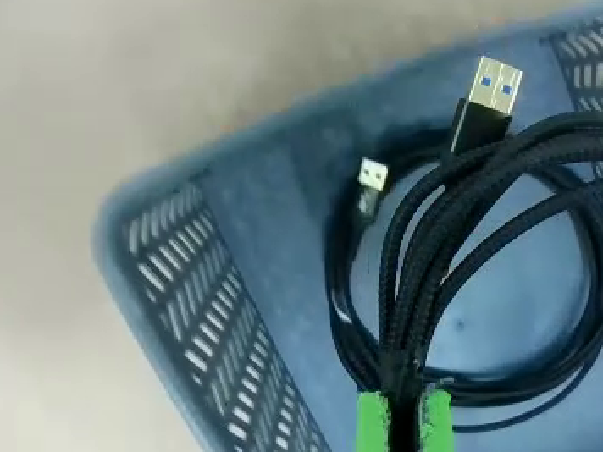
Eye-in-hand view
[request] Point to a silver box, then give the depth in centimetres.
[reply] No silver box in view, so I can't say.
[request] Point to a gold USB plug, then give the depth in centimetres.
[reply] 485,102, 14.1 cm
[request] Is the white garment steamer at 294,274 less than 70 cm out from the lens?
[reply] The camera can't see the white garment steamer from here.
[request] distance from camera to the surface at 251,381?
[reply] 27.8 cm
